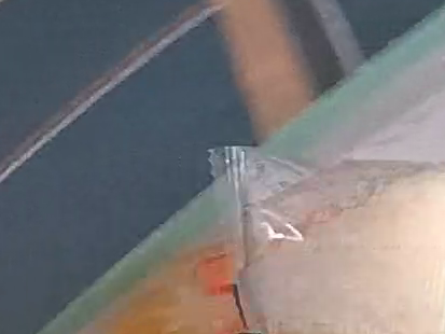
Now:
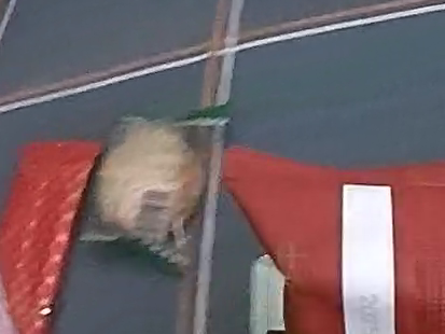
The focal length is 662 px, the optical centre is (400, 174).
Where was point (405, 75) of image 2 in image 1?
[81, 174]
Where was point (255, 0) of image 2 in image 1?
out of view
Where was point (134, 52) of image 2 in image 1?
out of view
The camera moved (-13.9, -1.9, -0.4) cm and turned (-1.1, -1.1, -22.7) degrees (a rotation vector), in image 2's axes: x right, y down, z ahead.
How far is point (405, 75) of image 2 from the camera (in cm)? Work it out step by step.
Same point in image 1: (81, 174)
Lens distortion: too large to triangulate
Depth by eye ≈ 30.0 cm
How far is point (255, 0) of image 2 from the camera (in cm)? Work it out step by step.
Same point in image 1: out of view, so can't triangulate
Depth by eye ≈ 34.7 cm
